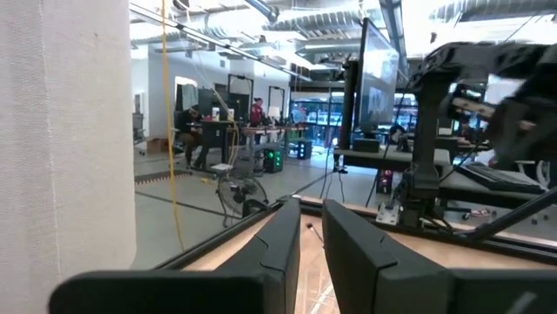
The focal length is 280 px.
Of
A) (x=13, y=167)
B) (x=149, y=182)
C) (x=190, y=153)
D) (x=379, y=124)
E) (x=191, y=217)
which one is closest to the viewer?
(x=13, y=167)

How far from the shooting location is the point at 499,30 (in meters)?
3.83

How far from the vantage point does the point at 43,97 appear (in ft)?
0.41

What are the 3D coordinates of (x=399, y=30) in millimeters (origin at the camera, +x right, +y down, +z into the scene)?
(1608, -1757, 3799)

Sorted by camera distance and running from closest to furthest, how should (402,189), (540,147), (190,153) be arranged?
(540,147) → (402,189) → (190,153)

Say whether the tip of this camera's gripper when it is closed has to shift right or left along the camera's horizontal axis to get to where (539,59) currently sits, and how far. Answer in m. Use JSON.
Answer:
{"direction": "right", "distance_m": 0.336}

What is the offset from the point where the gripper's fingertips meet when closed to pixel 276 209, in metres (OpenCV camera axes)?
(-0.023, 0.125, 0.706)

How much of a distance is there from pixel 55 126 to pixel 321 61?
5.11 m

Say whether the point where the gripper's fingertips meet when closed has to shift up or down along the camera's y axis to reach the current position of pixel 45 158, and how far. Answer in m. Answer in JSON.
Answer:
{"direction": "up", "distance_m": 0.020}

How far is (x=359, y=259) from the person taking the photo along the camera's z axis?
67 millimetres

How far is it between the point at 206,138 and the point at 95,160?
4.42m

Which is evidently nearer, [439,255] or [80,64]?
[80,64]

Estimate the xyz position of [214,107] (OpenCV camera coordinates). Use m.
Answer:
(-1.087, -0.854, 4.634)

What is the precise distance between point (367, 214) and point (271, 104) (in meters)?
4.55

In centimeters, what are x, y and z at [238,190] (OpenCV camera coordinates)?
(-41.7, 30.1, 276.2)

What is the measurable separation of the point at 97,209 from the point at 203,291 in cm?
15.6

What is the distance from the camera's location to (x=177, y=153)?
4.78 metres

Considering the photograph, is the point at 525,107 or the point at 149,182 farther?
the point at 149,182

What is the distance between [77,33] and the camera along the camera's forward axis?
0.450ft

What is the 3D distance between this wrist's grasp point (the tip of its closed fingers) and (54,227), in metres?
0.12

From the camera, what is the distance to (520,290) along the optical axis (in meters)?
0.04

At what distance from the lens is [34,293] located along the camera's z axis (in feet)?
0.43

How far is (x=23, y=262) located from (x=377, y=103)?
138.0 centimetres

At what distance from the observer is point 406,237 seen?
2.232 feet

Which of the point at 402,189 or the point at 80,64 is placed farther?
the point at 402,189

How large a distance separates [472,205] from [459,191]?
9.04 inches

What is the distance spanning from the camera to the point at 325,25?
4.16 m
